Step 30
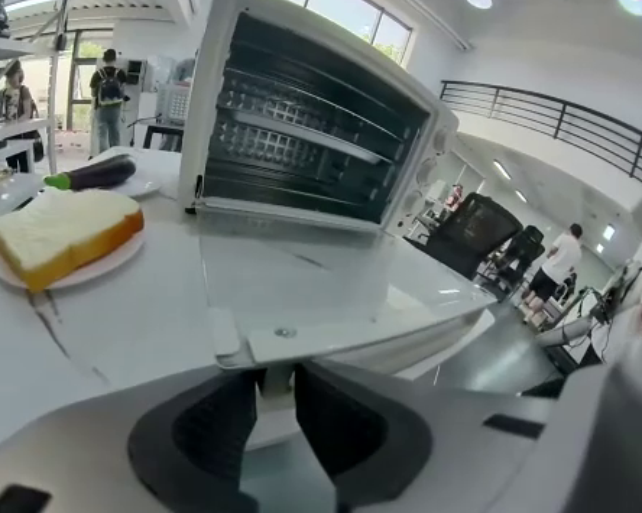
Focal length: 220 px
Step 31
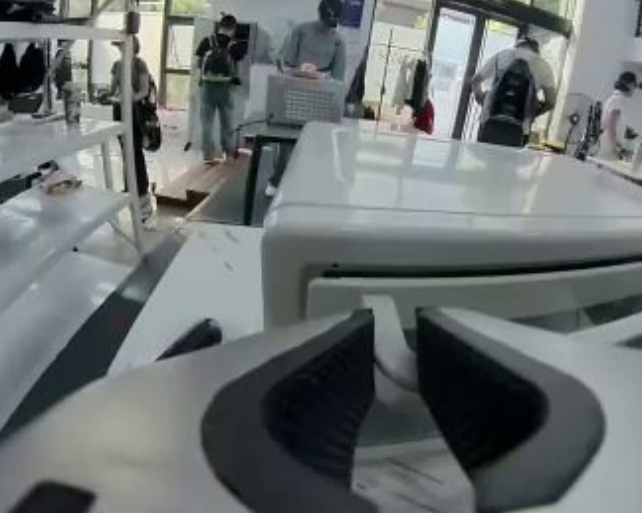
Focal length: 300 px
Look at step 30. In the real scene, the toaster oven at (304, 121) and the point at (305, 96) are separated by 3.5 cm, point to point.
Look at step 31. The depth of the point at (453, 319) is 9.5 cm.
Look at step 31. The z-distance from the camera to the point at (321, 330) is 10.0 cm.
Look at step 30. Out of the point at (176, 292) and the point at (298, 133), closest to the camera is the point at (176, 292).
